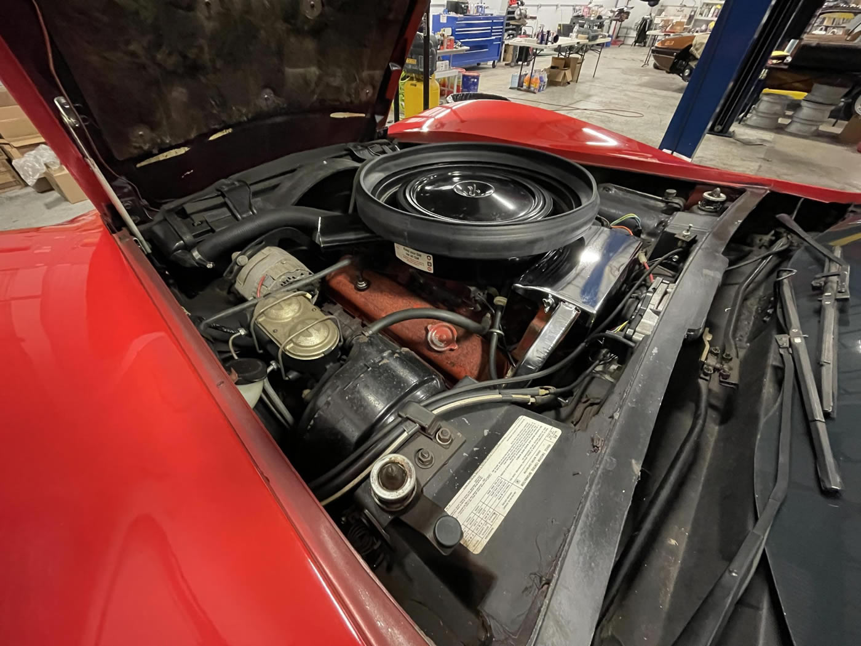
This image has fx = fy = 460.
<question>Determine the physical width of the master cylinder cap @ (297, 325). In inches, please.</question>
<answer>About 3.6 inches, judging by the image.</answer>
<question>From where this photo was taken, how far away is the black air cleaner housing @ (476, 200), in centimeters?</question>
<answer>Maybe 78.6 centimeters.</answer>
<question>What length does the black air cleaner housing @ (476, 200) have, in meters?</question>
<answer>I'd say 0.413 meters.</answer>
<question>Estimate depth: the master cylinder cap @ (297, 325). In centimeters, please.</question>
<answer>It's about 69.7 centimeters away.</answer>
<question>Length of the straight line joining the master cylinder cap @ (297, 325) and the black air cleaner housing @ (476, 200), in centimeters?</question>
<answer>roughly 36.0 centimeters</answer>
